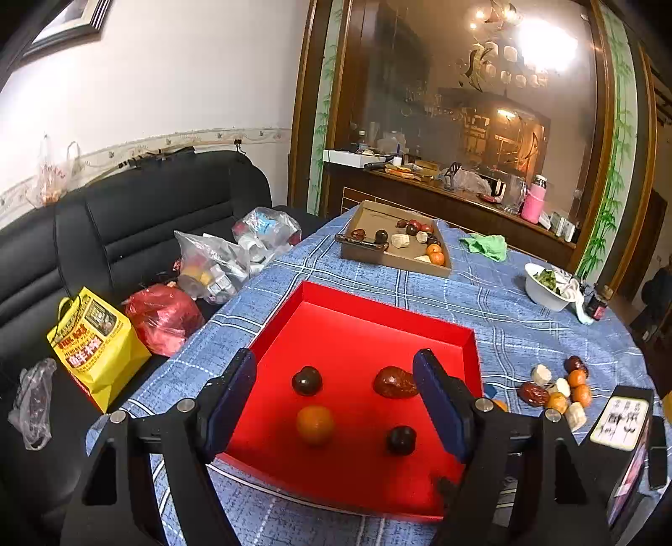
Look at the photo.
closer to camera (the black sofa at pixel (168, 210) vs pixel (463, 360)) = Pixel (463, 360)
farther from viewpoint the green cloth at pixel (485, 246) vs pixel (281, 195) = Pixel (281, 195)
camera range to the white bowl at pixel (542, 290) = 40 cm
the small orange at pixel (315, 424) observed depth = 17 cm
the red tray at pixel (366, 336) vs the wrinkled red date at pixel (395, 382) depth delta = 8 cm
